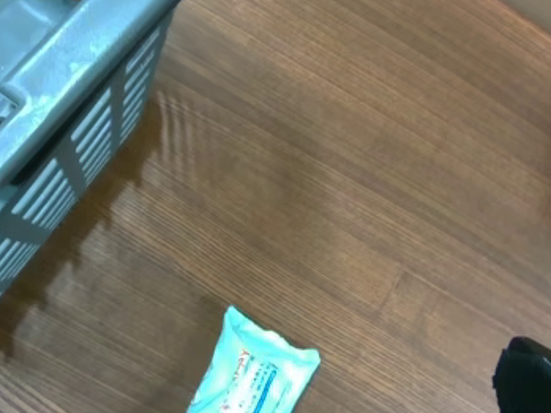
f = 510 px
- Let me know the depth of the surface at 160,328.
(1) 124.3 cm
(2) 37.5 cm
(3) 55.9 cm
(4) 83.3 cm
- 2
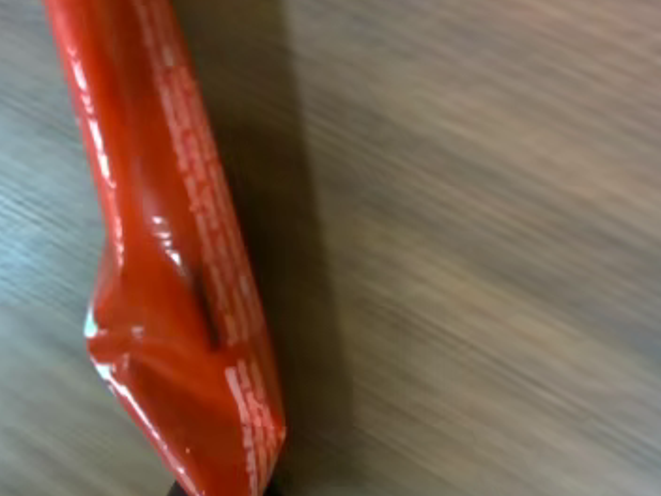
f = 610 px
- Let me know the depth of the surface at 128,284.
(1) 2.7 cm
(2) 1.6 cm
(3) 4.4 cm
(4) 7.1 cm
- 4
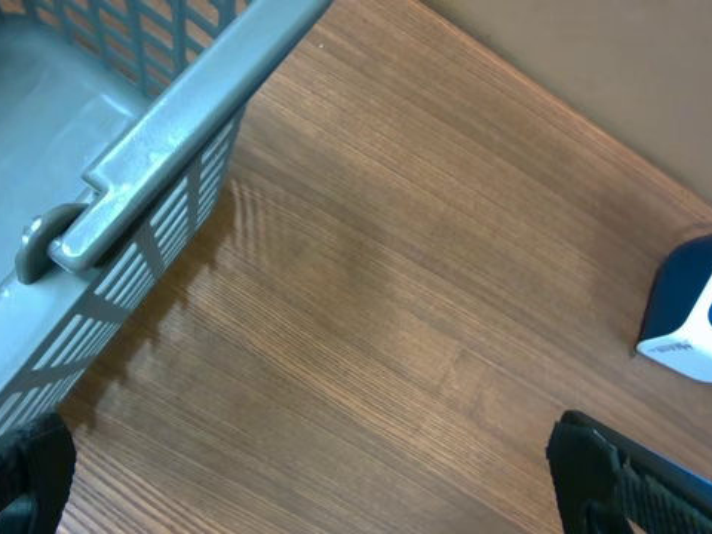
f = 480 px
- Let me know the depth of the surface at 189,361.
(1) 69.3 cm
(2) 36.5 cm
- 2
